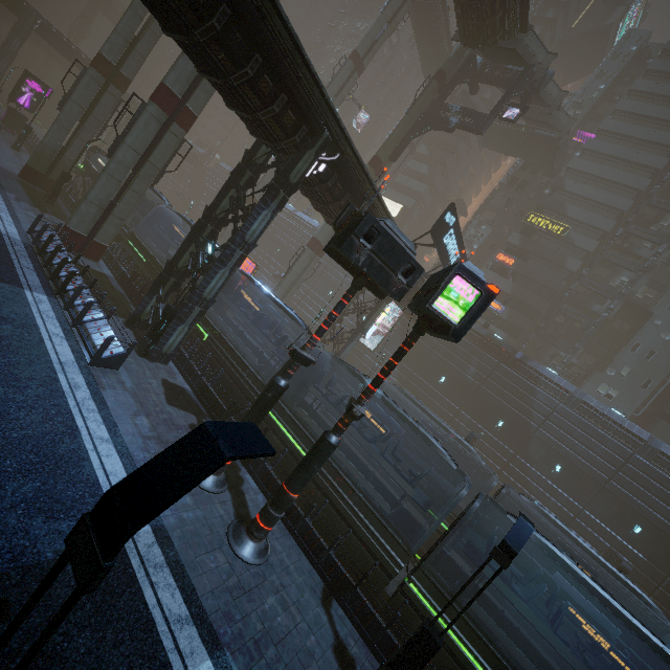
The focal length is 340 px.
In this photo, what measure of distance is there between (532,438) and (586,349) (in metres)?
22.0

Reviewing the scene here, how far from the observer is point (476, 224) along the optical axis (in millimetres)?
48750

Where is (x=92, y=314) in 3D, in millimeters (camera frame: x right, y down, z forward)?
(-9574, -806, 13234)

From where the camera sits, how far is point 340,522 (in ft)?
38.6

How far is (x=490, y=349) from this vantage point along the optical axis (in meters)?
33.8

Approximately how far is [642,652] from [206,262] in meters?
22.5

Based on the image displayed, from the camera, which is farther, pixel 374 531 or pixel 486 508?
pixel 486 508

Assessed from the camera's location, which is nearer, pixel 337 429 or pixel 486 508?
pixel 337 429

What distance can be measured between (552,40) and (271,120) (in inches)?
2780

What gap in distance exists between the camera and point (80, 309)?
43.7 ft

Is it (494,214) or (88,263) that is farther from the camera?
(494,214)

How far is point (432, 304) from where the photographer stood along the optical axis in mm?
7574

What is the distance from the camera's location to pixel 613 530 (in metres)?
26.4

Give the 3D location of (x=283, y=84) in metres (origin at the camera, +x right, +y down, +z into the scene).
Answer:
(-1.69, -8.17, 10.92)

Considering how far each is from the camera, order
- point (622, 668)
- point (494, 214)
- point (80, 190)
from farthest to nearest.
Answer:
1. point (494, 214)
2. point (80, 190)
3. point (622, 668)

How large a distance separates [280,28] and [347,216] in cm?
585

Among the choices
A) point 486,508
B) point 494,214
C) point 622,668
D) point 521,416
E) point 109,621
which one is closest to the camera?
point 109,621

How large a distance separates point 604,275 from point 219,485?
163 feet

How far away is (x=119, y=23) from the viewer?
22156 millimetres

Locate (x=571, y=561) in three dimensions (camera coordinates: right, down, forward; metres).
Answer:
(6.85, 6.58, 9.72)

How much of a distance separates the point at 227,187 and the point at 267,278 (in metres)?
34.9

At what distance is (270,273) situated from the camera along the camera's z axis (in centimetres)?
4916

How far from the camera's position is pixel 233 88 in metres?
10.7
